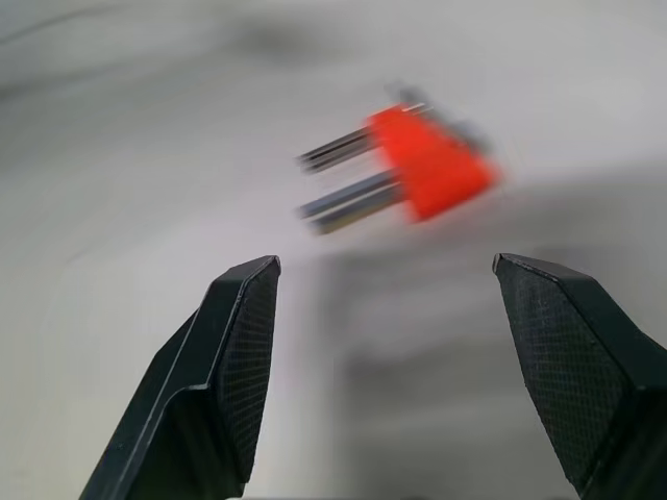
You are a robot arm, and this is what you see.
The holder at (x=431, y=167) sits 13.8 cm from the camera.
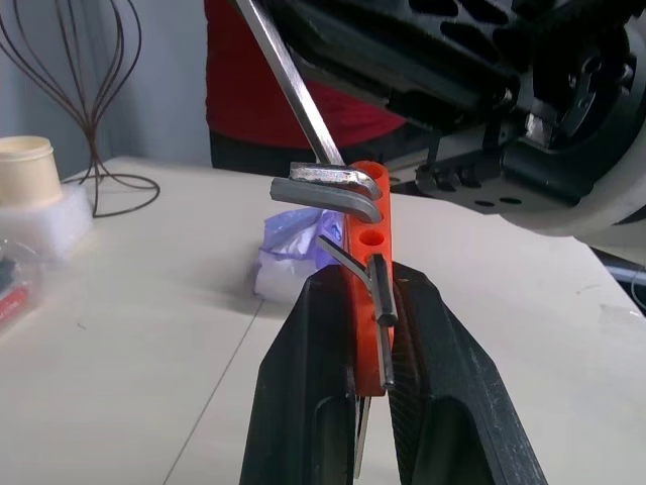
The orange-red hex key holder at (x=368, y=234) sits 8.2 cm from the camera.
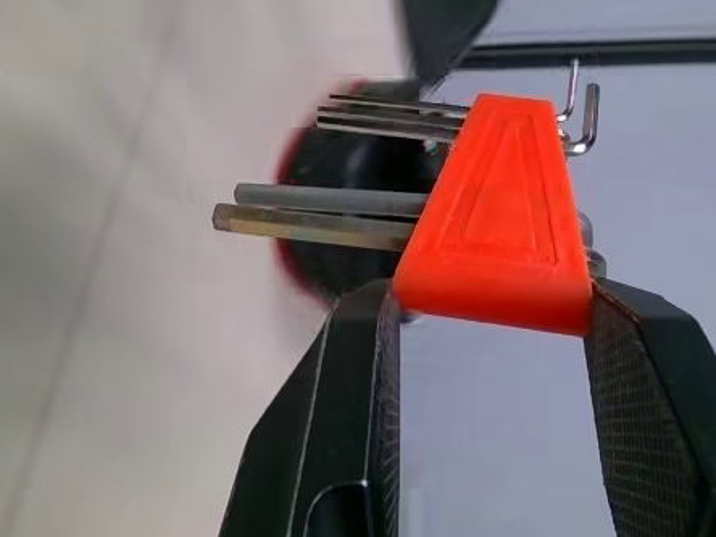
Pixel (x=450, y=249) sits 9.5 cm from the camera.
